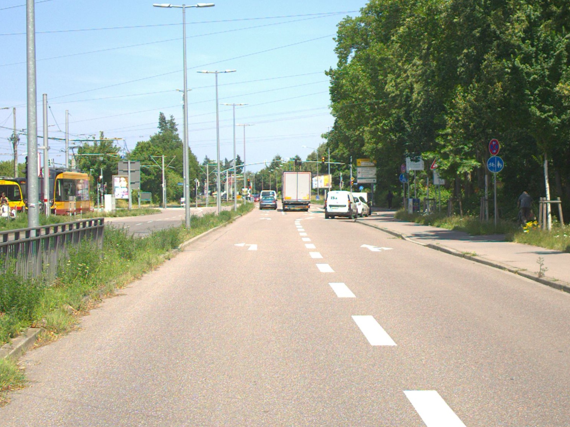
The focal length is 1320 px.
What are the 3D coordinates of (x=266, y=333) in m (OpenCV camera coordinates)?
(-0.20, 1.28, 14.16)

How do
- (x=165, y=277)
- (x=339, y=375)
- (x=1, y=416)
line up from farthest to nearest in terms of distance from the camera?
(x=165, y=277)
(x=339, y=375)
(x=1, y=416)

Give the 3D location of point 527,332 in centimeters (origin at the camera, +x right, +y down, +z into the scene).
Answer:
(267, 130, 1448)

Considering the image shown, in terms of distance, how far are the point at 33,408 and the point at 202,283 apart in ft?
40.4

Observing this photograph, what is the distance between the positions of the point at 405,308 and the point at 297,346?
14.6ft

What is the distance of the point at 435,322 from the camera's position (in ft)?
50.8

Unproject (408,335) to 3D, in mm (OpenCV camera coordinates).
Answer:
(1324, 1293, 14050)

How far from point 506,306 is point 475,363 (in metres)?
5.93

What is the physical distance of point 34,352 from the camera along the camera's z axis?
12136mm

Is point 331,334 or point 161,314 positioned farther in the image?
point 161,314

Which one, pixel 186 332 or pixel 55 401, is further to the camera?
pixel 186 332

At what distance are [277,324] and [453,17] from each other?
49.5 meters

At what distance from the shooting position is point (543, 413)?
9326 mm

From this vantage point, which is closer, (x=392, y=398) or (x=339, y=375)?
(x=392, y=398)

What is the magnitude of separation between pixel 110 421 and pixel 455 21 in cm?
5663

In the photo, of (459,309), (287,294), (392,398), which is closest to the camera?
(392,398)

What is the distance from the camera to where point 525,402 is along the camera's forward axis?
9829 mm

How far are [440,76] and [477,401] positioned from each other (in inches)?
2656

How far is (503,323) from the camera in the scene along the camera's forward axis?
15405 mm

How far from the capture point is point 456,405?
9456 millimetres

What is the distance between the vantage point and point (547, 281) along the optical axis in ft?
74.4

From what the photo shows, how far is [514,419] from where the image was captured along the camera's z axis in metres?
9.00

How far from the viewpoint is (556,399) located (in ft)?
32.9
